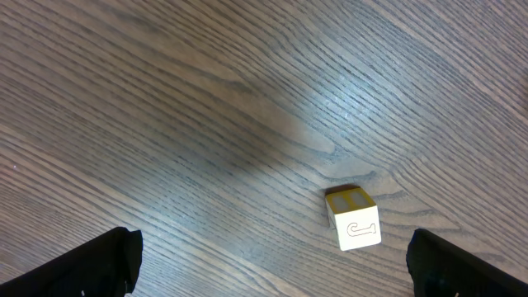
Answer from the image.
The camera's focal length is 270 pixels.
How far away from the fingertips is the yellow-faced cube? 0.110 meters.
